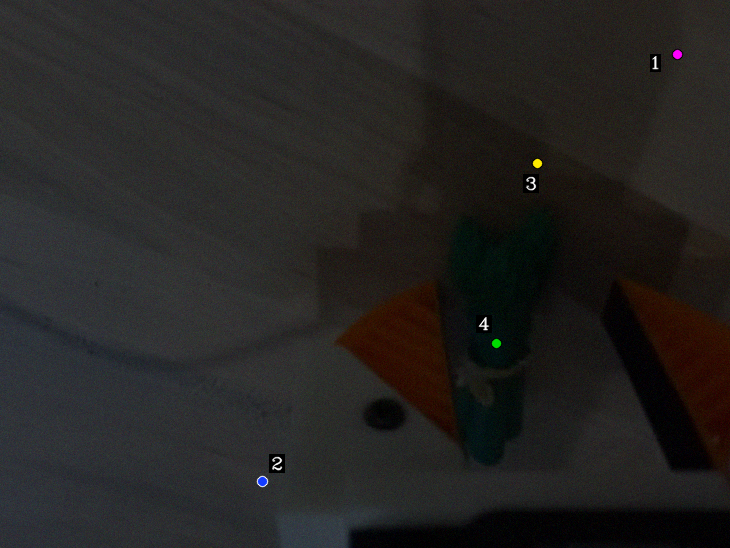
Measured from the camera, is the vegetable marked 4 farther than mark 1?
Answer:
yes
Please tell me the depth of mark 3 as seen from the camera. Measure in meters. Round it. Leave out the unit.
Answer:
0.17
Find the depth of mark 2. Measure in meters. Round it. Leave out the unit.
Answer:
0.26
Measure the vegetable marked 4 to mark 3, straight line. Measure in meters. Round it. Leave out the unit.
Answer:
0.06
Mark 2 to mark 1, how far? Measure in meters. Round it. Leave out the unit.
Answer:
0.23
